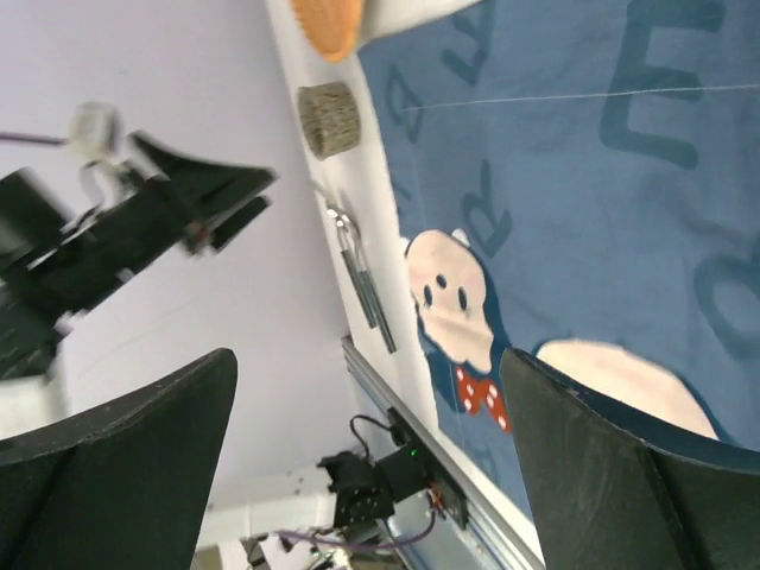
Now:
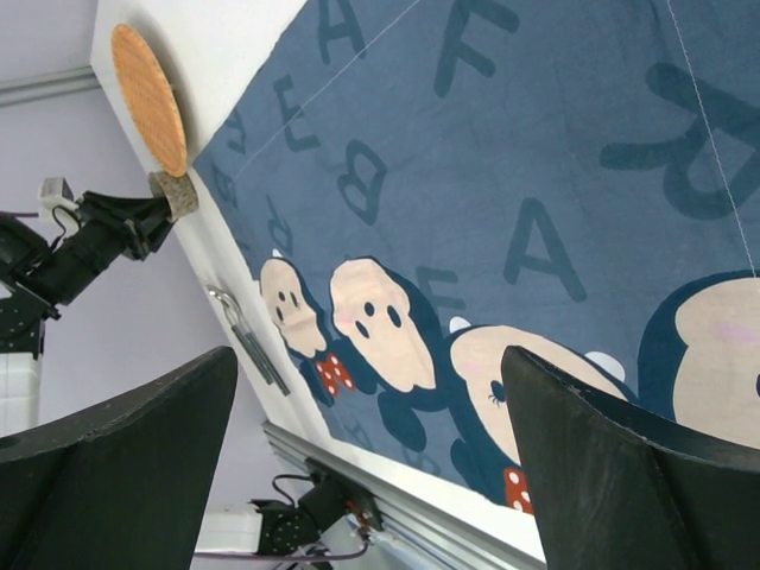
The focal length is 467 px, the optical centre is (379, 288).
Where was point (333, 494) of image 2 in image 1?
[416, 469]
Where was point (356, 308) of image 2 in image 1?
hidden
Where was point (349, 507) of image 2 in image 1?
[431, 486]
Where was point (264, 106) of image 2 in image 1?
[572, 31]
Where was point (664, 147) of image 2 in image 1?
out of view
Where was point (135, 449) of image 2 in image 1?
on the gripper
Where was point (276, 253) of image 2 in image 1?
[459, 236]
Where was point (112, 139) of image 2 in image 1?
out of view
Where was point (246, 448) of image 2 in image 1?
[321, 360]
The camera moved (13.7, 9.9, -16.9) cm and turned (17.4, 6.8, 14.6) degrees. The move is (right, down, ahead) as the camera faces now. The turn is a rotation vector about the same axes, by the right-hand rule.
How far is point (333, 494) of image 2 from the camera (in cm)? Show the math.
Match in image 1: (416, 469)
Lens distortion: small
Without the rotation = (416, 469) rotated by (-17.4, -6.8, -14.6) degrees = (435, 644)
Disparity in y = 644 − 494 = 150 px
Pixels from centre = 644 − 288 = 356 px
Depth = (focal length × move down − pixels from centre × move ahead) ÷ disparity = (467 × 9.9 − 356 × (-16.9)) ÷ 150 = (4623.3 − (-6016.4)) ÷ 150 = 10639.7 ÷ 150 = 70.9 cm
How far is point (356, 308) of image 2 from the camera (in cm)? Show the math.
Match in image 1: hidden, so can't triangulate
Depth ≈ 43.6 cm
